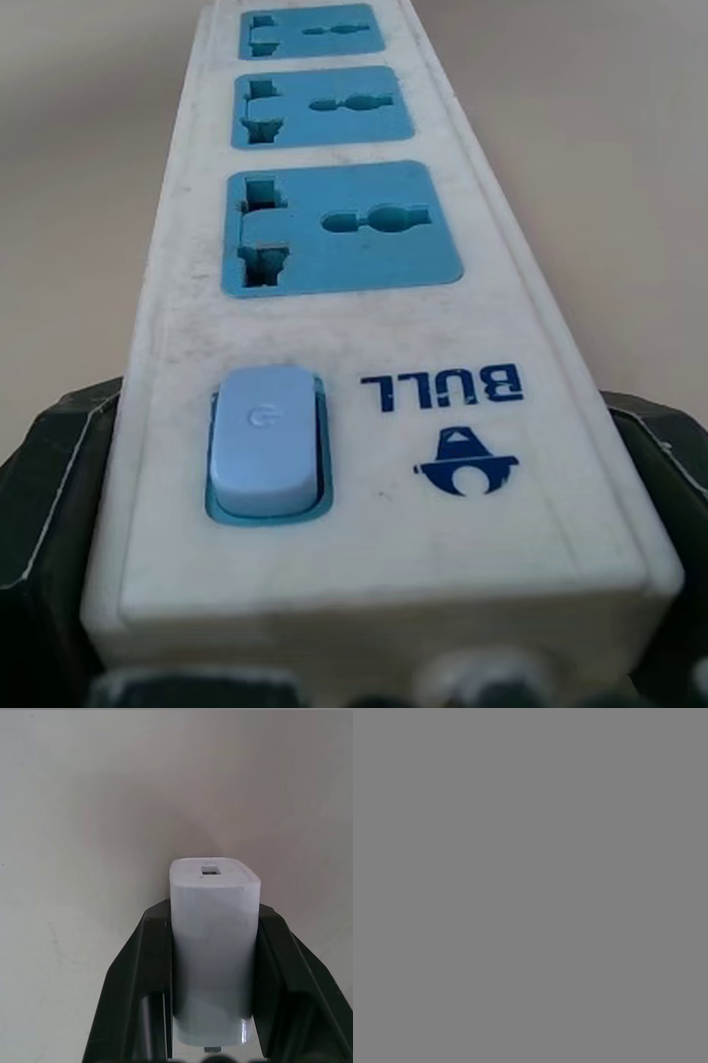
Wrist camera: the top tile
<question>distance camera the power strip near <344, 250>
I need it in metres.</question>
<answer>About 0.094 metres.</answer>
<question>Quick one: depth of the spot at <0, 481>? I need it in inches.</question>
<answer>2.5 inches, roughly.</answer>
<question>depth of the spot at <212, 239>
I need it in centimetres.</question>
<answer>It's roughly 9.6 centimetres from the lens.</answer>
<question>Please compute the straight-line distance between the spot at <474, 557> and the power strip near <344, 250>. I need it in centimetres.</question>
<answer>Approximately 4.7 centimetres.</answer>
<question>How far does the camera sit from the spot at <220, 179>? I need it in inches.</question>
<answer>4.2 inches from the camera.</answer>
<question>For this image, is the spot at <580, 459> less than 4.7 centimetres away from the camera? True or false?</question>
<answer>False</answer>
